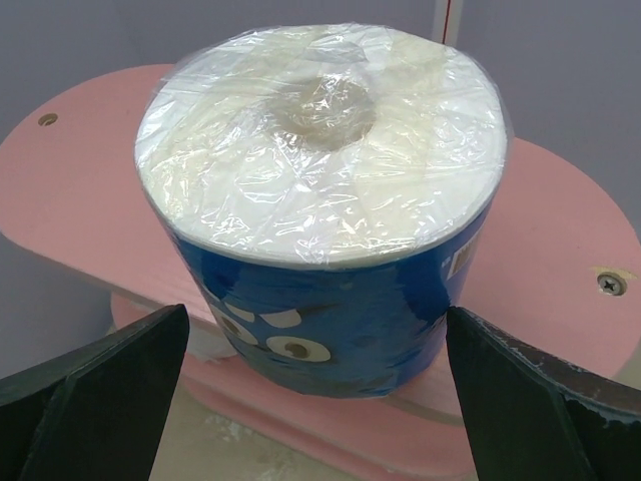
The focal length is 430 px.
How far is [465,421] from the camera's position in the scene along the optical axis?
12.3 cm

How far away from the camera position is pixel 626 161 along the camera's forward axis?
19.41 inches

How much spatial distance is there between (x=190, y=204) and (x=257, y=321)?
3.8cm

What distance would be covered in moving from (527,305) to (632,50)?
350 millimetres

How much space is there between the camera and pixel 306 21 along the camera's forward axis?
477 mm

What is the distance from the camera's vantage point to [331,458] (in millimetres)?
474

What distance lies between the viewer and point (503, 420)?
9.7 centimetres

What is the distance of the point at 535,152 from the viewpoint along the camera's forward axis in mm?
251

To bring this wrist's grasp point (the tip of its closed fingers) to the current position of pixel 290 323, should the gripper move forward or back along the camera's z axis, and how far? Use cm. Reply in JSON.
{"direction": "back", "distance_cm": 2.9}

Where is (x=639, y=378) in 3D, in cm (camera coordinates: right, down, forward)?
(39.7, 17.1, 51.6)

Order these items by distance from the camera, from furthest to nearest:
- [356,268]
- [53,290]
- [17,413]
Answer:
[53,290] → [356,268] → [17,413]

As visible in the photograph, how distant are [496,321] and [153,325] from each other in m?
0.144

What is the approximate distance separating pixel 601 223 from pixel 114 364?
229 mm

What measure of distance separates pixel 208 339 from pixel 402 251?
0.929ft

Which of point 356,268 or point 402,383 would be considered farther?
point 402,383

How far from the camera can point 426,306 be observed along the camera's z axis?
0.123 m

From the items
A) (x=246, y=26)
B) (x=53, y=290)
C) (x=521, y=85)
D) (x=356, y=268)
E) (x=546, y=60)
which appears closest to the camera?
(x=356, y=268)

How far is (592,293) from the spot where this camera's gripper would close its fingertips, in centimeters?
13.7

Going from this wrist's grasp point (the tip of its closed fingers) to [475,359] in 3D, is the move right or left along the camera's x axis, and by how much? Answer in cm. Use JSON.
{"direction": "right", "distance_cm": 4.3}

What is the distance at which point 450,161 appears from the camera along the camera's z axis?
10.7 centimetres

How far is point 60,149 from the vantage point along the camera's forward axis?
0.287 m

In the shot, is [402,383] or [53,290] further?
[53,290]

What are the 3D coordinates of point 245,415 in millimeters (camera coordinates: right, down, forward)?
(-87, 204, 505)

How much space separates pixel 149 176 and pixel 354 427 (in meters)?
0.275

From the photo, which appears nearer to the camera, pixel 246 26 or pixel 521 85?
pixel 521 85

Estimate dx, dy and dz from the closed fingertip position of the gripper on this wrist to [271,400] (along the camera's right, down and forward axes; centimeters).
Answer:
(-3.7, 10.3, 19.9)

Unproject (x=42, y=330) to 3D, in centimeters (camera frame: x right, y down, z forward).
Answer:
(-34.0, 11.0, 53.7)
